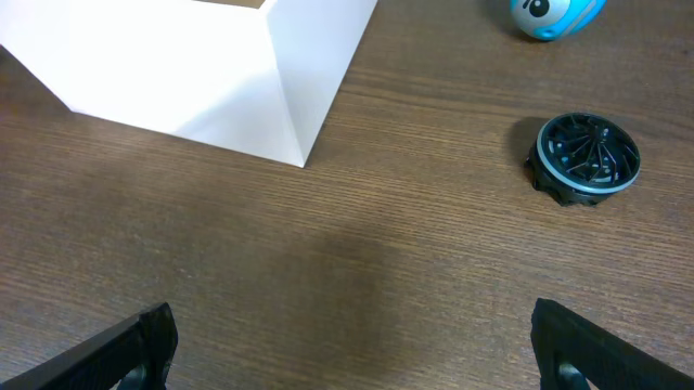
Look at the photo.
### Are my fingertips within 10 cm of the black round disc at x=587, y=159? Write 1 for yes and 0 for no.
0

